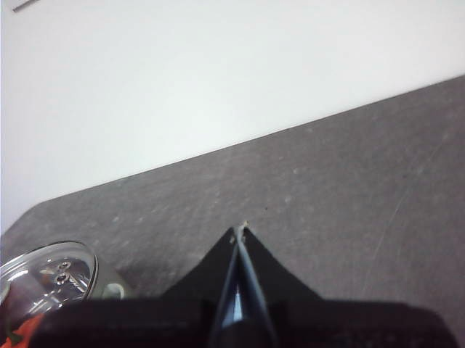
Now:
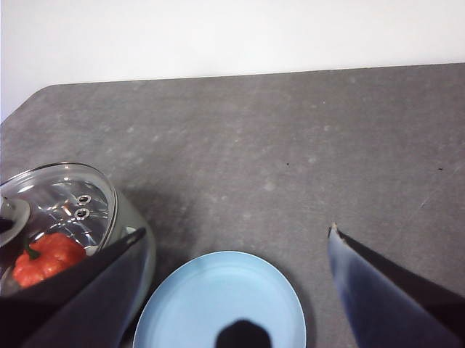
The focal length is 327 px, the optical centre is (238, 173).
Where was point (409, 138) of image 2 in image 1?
[370, 160]
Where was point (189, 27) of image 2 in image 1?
[159, 120]
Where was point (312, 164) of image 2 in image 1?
[288, 203]
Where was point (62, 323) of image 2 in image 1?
on the gripper
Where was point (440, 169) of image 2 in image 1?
[404, 177]
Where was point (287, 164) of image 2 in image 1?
[265, 209]
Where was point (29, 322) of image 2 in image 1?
on the gripper
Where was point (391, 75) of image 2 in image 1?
[342, 118]
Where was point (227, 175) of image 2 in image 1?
[211, 233]
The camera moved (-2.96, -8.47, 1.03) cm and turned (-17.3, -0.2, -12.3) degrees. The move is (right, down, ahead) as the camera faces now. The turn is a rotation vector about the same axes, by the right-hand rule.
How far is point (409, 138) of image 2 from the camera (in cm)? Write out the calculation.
Same point in image 1: (370, 160)
Lens distortion: small
Corrected for the turn = (370, 160) rotated by (17.3, 0.2, 12.3) degrees = (388, 88)
Shift in y = 88 - 138 = -50 px
Pixels from centre = 88 - 173 = -85 px
Depth = (focal length × move down - pixels from centre × move ahead) / shift = (327 × (-8.47) - (-85) × 1.03) / (-50) = (-2769.69 - (-87.55)) / (-50) = -2682.14 / (-50) = 53.6 cm
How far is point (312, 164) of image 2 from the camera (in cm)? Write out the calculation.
Same point in image 1: (288, 203)
Lens distortion: small
Corrected for the turn = (288, 203) rotated by (17.3, 0.2, 12.3) degrees = (293, 114)
Shift in y = 114 - 164 = -50 px
Pixels from centre = 114 - 173 = -59 px
Depth = (focal length × move down - pixels from centre × move ahead) / shift = (327 × (-8.47) - (-59) × 1.03) / (-50) = (-2769.69 - (-60.77)) / (-50) = -2708.92 / (-50) = 54.2 cm
